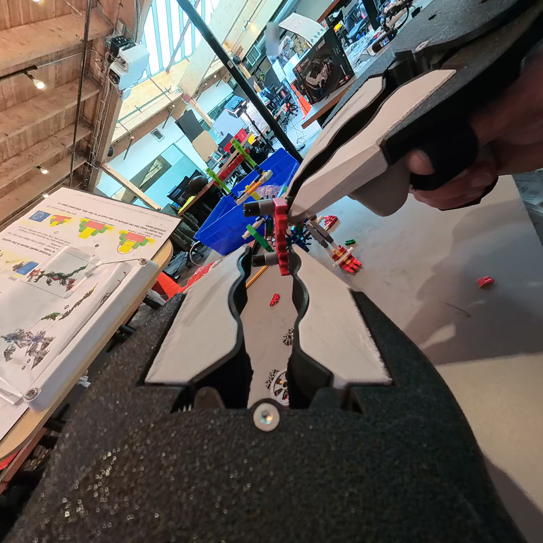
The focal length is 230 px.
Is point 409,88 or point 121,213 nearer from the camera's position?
point 409,88

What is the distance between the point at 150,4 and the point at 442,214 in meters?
5.371

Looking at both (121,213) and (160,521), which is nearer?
(160,521)

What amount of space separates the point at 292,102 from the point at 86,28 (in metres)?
3.429

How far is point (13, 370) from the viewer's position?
0.878 feet

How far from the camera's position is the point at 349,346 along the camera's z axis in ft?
0.236

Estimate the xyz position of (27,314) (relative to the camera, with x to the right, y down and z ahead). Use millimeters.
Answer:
(-331, 58, 309)

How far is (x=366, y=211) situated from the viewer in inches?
13.57

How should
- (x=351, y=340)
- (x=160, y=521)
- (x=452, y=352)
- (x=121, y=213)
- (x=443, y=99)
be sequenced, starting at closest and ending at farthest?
(x=160, y=521) → (x=351, y=340) → (x=443, y=99) → (x=452, y=352) → (x=121, y=213)

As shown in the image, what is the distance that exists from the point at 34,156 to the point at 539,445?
700.4cm

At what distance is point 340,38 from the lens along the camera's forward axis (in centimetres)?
221.8

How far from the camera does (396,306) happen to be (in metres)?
0.220

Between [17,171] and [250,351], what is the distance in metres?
6.612

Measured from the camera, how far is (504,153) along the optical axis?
14.8 cm

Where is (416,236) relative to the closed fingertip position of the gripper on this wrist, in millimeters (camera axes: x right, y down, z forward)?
(162, -24, 103)

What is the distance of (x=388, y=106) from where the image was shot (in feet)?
0.388

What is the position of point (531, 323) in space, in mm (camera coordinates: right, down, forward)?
(170, 34, 149)

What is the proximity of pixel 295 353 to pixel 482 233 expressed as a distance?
0.235 m

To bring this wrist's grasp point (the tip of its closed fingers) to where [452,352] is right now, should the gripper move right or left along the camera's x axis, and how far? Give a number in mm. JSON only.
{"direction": "right", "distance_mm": 133}

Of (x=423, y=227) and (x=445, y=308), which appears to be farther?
(x=423, y=227)

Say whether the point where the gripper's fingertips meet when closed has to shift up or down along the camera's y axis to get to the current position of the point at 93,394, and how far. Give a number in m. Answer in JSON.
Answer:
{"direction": "down", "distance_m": 0.047}

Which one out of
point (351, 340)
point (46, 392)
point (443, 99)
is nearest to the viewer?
point (351, 340)

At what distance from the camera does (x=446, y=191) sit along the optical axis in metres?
0.159

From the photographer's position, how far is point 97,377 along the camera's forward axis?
63 millimetres

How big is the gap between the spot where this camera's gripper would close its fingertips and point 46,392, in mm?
308

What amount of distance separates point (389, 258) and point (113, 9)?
5649 mm

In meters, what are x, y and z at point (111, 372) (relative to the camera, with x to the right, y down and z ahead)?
(-0.045, 0.029, 0.064)
